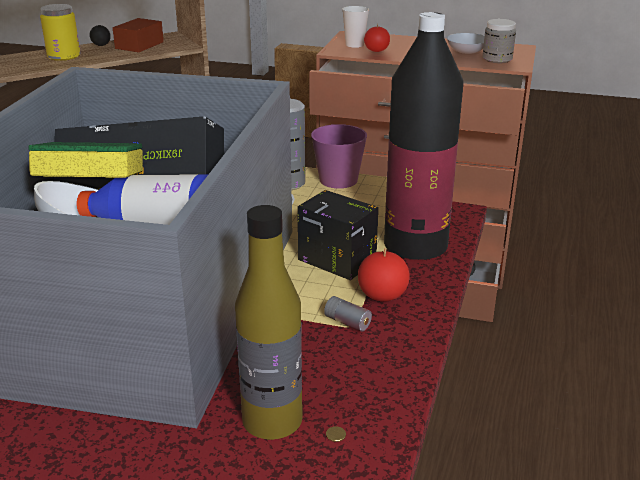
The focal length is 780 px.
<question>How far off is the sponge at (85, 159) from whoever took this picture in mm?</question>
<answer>847 millimeters</answer>
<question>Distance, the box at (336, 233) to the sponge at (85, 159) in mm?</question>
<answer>313 millimeters</answer>
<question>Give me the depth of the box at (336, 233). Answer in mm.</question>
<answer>974 millimeters</answer>
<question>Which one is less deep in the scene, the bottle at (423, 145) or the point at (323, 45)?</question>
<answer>The bottle at (423, 145)</answer>
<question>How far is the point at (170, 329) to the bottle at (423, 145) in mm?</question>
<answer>413 millimeters</answer>
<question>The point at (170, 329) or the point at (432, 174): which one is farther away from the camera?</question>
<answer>The point at (432, 174)</answer>
